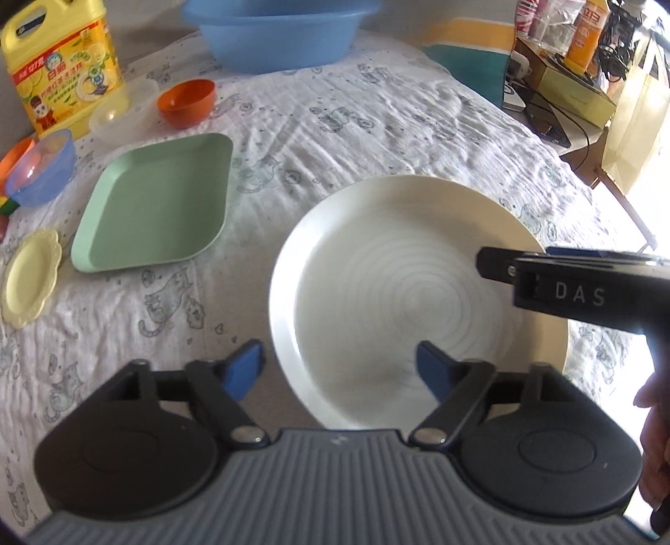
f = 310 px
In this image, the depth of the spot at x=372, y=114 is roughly 12 inches.
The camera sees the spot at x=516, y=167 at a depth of 11 inches.
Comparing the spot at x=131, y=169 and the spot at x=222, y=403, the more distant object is the spot at x=131, y=169.
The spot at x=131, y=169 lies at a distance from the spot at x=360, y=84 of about 11 inches.
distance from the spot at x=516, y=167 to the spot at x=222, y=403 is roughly 13 inches
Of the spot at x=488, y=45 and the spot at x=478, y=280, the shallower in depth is the spot at x=478, y=280.
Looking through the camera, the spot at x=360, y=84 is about 13 inches away.
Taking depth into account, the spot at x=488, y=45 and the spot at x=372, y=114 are 12 inches apart.
